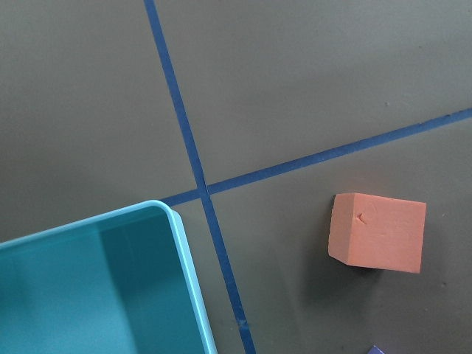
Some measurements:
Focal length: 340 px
The width across the orange cube at (378, 231) works out to 8.2 centimetres.
The orange cube at (378, 231) sits 28.8 centimetres from the camera.
